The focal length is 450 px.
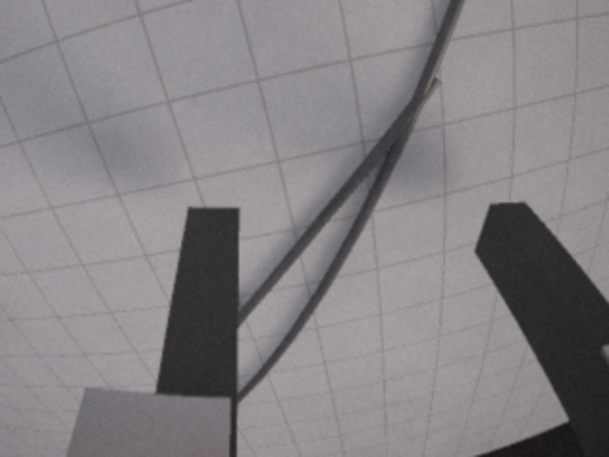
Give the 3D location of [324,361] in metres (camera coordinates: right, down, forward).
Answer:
(0.009, 0.055, 0.181)

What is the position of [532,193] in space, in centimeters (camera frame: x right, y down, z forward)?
(7.9, -0.9, 14.2)

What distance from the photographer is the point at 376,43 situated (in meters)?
0.11

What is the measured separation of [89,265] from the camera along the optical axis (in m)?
0.14

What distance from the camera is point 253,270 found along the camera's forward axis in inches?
5.76

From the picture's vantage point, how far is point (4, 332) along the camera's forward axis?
0.16 m

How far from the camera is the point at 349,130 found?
119 millimetres

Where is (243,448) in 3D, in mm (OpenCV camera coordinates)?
(-29, 122, 228)

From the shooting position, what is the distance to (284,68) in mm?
107

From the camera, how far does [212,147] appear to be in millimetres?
118

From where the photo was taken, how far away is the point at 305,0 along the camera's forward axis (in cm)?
9.7

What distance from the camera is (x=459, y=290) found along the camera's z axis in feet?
0.54
